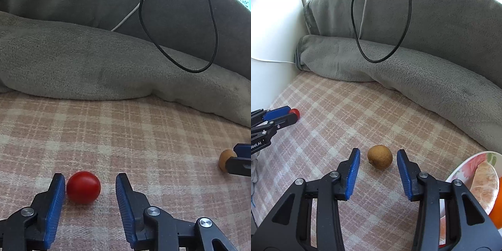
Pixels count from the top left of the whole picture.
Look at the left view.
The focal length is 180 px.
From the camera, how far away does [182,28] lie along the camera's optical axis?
0.219m

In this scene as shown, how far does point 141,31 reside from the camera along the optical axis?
220mm

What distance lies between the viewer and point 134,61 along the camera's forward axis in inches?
8.08

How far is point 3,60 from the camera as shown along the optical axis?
0.480 ft

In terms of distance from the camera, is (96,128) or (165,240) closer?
(165,240)

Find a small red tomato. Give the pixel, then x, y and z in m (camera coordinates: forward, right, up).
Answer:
[83, 191], at (0.115, -0.028, -0.046)

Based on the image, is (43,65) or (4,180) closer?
(4,180)

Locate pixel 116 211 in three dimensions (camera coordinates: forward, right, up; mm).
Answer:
(127, -4, -67)

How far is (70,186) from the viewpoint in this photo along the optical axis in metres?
0.115

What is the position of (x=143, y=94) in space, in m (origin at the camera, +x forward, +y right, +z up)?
(0.233, 0.025, 0.040)

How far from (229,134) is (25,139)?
290 mm

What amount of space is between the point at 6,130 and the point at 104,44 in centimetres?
14.7

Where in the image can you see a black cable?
(216, 32)

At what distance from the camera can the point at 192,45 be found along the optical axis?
23.8cm

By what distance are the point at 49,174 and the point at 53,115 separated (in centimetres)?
6.9

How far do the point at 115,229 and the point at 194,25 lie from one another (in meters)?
0.267

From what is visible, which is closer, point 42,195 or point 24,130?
point 42,195

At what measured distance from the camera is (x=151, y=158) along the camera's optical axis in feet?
0.573

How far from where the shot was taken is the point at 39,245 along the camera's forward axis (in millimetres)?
58

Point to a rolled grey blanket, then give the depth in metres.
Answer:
(94, 68), 0.195 metres
